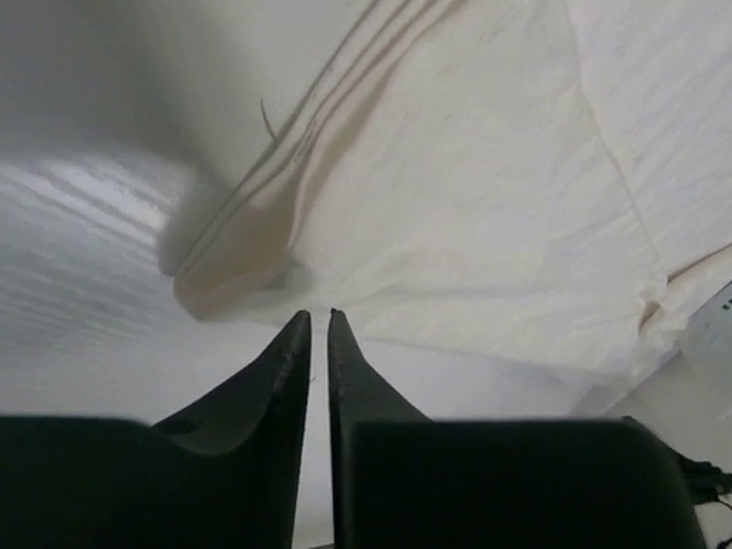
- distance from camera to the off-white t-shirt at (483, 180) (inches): 8
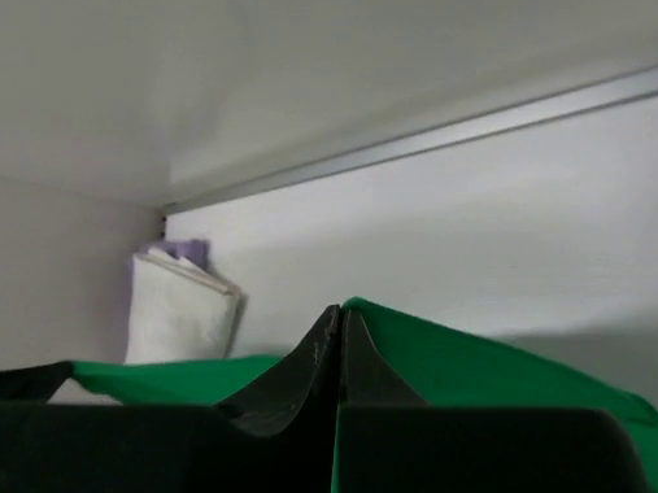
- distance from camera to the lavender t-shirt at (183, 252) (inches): 33
